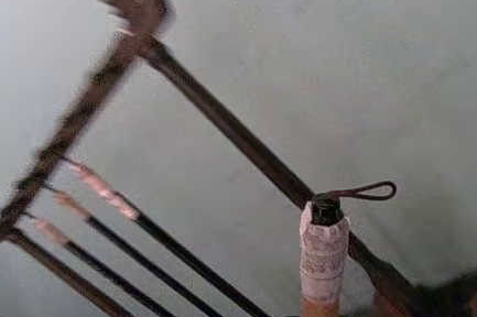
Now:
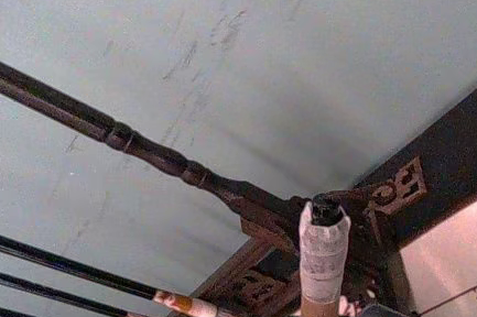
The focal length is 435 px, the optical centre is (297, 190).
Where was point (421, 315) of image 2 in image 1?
out of view
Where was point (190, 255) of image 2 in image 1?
[283, 292]
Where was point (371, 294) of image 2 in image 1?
out of view
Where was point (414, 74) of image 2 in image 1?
out of view
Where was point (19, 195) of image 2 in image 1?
[168, 201]
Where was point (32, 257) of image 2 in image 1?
[200, 270]
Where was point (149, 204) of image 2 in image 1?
[269, 240]
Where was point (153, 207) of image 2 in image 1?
[271, 243]
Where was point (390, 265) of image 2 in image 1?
out of view
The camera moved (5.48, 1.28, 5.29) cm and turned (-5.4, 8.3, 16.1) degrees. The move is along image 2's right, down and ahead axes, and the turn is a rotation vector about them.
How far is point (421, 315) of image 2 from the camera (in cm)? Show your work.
Match in image 1: out of view, so can't triangulate
Depth by eye ≈ 27.3 cm
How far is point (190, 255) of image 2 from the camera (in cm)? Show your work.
Match in image 1: (283, 292)
Lens distortion: small
Without the rotation = (283, 292) rotated by (5.4, -8.3, -16.1) degrees = (244, 260)
Parallax in x = 244 − 190 = 54 px
Pixels from centre = 244 − 297 = -53 px
Depth = (focal length × move right − pixels from centre × move ahead) / parallax = (435 × 5.48 − (-53) × 5.29) / 54 = (2383.8 − (-280.37)) / 54 = 2664.17 / 54 = 49.3 cm
